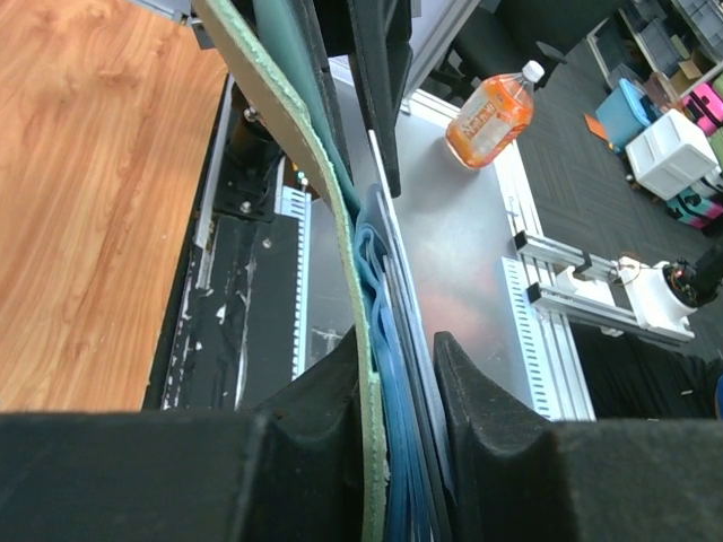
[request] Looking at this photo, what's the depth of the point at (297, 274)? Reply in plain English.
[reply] 58.6 centimetres, roughly.
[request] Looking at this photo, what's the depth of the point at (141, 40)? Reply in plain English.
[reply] 67.0 centimetres, roughly.
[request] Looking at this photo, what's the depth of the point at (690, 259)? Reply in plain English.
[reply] 331.4 centimetres, roughly.
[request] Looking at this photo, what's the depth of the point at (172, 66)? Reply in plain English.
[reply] 67.1 centimetres, roughly.
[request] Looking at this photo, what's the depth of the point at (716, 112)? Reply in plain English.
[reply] 343.1 centimetres, roughly.
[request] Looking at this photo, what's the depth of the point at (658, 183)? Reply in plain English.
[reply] 340.3 centimetres, roughly.
